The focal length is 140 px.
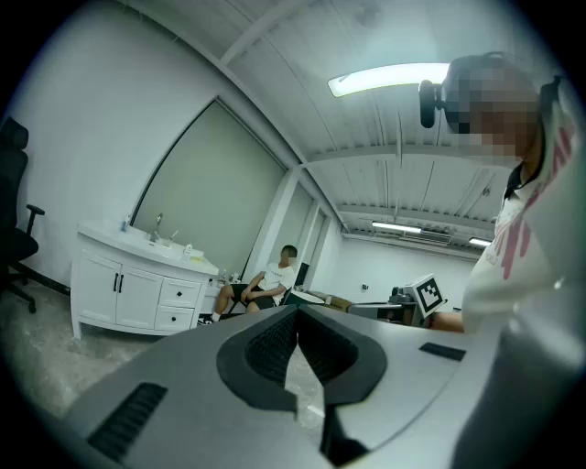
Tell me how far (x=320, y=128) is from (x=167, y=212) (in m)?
2.231

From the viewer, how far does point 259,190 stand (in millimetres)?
2023

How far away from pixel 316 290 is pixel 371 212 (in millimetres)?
2445

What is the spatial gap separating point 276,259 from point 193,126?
2.312 m

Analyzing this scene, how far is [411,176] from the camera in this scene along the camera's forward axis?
179.8 cm

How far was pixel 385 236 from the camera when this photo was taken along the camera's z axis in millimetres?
3870

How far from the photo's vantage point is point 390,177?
81.16 inches

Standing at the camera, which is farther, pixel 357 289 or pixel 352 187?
pixel 357 289

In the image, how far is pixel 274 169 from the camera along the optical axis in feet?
7.187

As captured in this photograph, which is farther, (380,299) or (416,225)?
(380,299)

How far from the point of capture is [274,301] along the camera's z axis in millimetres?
1504

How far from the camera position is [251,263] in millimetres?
1981

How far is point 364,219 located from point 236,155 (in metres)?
3.598

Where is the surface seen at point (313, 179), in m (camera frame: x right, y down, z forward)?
(0.412, -1.181, 2.788)

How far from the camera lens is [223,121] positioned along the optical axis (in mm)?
1364

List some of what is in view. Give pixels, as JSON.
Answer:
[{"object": "vanity", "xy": [136, 288]}]

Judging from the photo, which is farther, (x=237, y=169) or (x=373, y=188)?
(x=373, y=188)

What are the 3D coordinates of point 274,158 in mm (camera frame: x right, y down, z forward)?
(-330, -1281, 2115)
